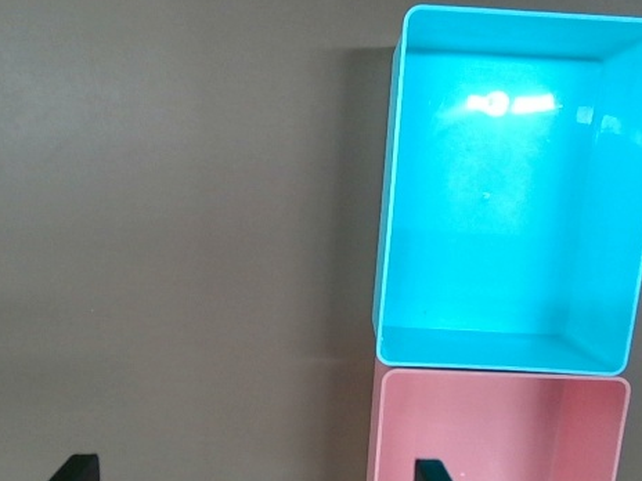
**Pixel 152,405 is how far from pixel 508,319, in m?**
0.416 meters.

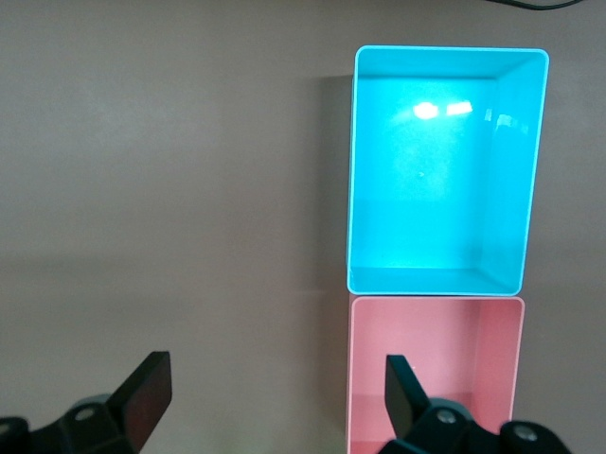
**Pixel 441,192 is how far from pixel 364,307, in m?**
0.224 meters.

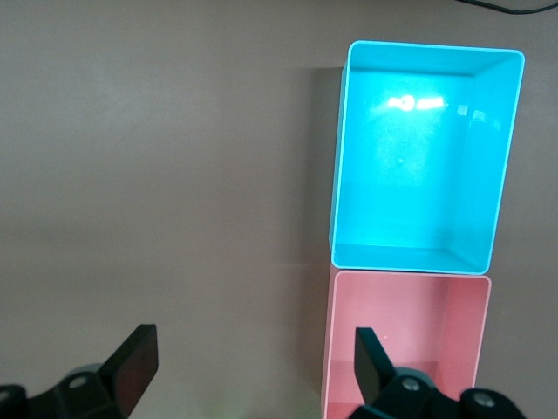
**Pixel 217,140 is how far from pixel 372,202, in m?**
0.288 meters.

